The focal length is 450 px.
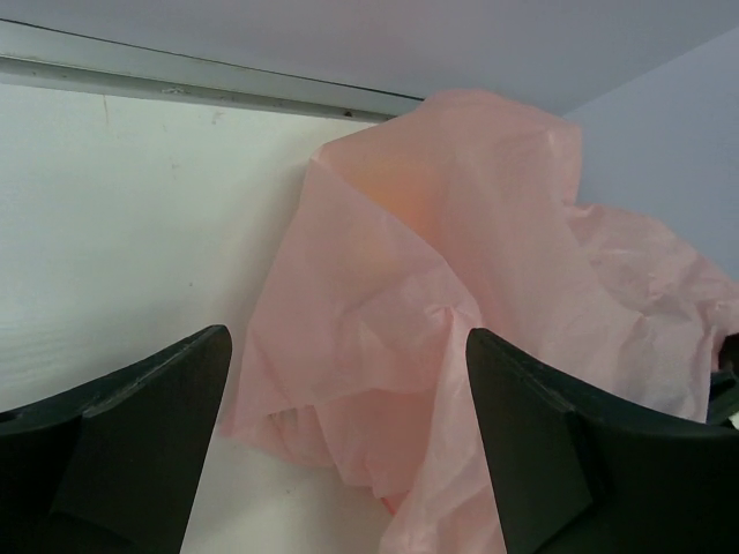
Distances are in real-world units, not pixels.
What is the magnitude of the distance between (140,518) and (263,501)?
0.175 m

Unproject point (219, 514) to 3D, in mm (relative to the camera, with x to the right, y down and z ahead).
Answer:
(-76, 120, 233)

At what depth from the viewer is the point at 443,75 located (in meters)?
0.403

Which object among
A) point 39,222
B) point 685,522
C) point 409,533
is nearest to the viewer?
point 685,522

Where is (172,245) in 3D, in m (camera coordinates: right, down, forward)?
(-0.107, -0.022, 0.250)

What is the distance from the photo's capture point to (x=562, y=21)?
362 mm

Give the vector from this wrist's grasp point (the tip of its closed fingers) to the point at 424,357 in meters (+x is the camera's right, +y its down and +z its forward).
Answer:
(0.031, 0.014, 0.043)

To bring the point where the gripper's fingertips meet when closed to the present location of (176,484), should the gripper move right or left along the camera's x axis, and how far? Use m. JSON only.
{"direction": "left", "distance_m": 0.040}

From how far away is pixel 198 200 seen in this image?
0.873 ft

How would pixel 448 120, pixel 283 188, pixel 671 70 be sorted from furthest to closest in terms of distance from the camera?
pixel 671 70, pixel 283 188, pixel 448 120

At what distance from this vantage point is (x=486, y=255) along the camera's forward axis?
0.761ft

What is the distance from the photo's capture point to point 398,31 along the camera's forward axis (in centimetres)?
31.4

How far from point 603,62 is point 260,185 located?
406 mm

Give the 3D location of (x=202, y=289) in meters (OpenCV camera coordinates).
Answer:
(-0.092, 0.003, 0.256)

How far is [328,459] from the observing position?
267 mm

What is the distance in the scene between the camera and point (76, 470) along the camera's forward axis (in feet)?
0.231

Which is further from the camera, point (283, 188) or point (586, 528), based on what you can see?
point (283, 188)

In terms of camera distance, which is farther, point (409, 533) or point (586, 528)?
point (409, 533)

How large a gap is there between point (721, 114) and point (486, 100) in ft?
1.362

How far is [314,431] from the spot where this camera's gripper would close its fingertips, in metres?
0.130

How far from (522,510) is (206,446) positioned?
0.286 feet

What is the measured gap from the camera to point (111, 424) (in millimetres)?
80

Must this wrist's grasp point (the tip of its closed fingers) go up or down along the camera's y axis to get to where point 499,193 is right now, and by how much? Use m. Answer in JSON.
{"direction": "up", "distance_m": 0.065}

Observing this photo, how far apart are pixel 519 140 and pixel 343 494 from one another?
0.237 metres

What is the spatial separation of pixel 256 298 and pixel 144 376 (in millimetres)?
181

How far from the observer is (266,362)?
9.44 inches

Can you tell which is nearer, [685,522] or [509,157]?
[685,522]
